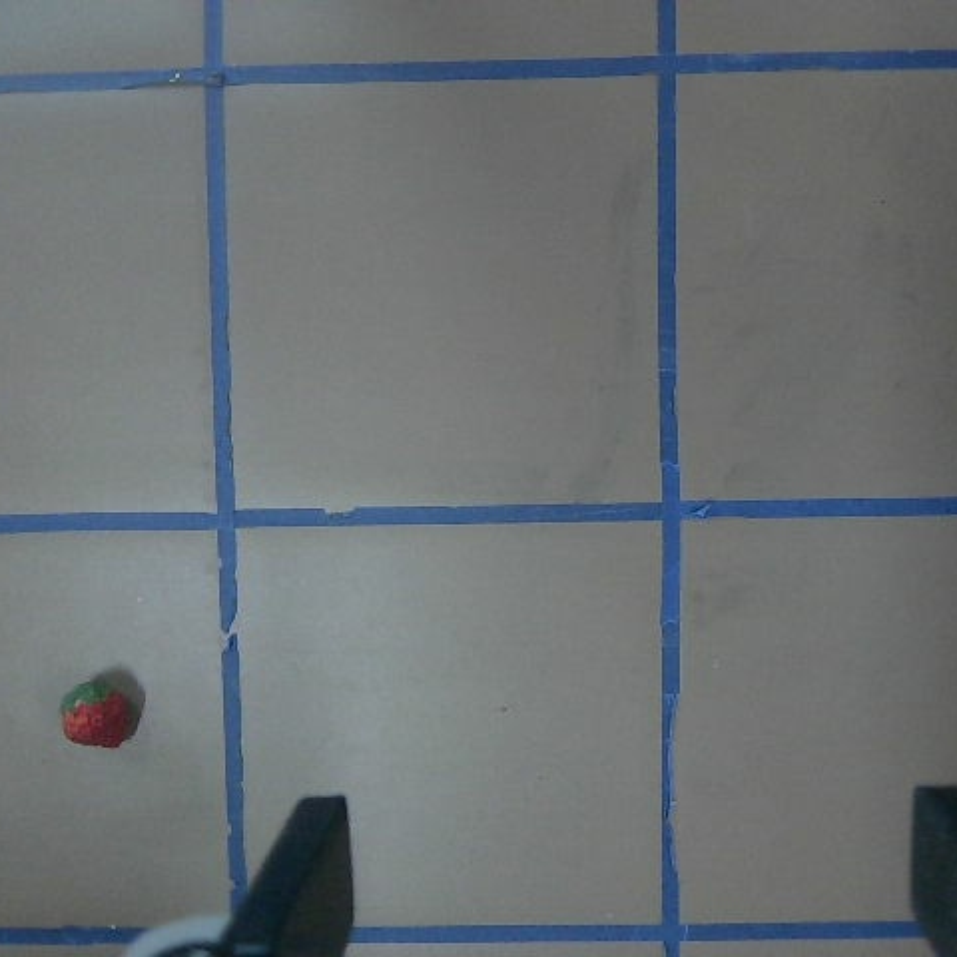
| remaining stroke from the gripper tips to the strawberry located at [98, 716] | 31.5 centimetres |
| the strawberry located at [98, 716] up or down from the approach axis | down |
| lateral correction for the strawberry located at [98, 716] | left |
